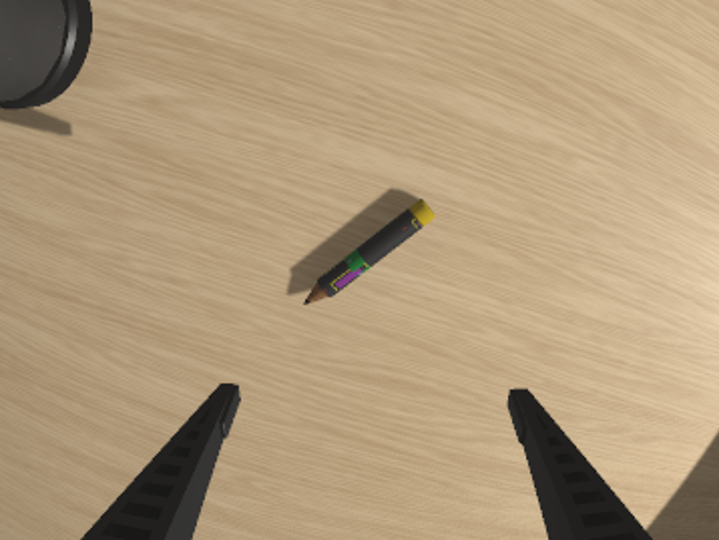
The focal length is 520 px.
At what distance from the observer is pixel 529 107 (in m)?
0.25

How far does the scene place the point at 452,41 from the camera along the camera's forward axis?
24.3cm

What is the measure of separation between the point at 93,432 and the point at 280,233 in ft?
0.71

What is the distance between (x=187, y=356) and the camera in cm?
31.1

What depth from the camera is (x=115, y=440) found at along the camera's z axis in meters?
0.34

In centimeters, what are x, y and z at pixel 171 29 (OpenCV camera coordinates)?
(-10.1, -12.8, 24.5)

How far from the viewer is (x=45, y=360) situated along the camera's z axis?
32.0 cm

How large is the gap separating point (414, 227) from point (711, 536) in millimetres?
422

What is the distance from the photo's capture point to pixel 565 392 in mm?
311

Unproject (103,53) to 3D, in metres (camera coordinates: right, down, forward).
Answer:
(-0.144, -0.120, 0.250)

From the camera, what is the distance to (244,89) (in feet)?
0.84

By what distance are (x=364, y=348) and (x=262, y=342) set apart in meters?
0.06

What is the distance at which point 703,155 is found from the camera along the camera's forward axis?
0.26m
